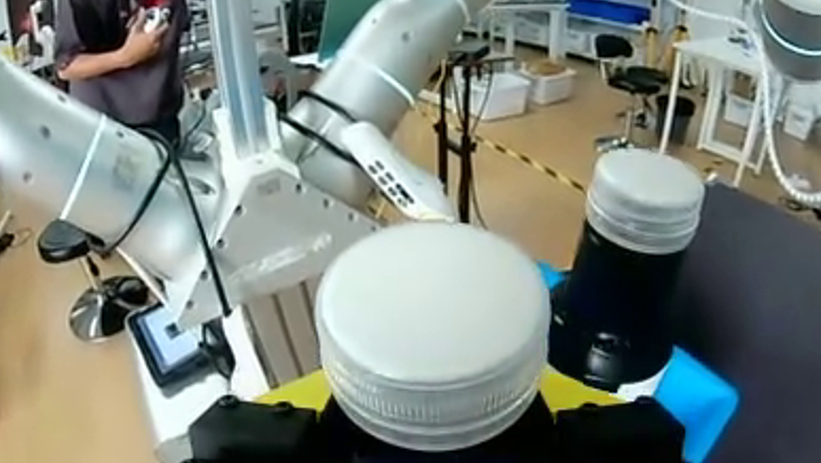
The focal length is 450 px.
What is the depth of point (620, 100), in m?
3.336
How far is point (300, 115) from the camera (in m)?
0.509
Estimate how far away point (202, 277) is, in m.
0.408
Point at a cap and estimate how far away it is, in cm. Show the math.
Location: (431, 311)
Endpoints: (319, 337), (546, 337)
Span in pixels = 546 − 319 = 227 px
Physical span ≈ 3.9 cm
Distance from the camera = focal length × physical span ÷ span in pixels = 450 × 3.9 ÷ 227 = 7.7 cm
